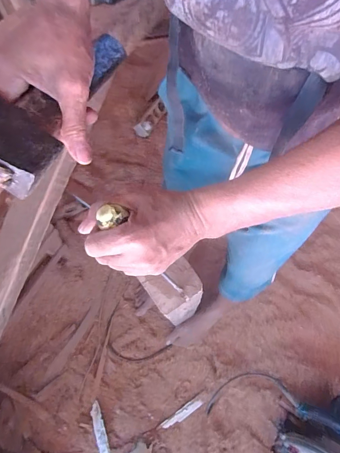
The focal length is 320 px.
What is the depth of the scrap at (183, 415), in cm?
90.2
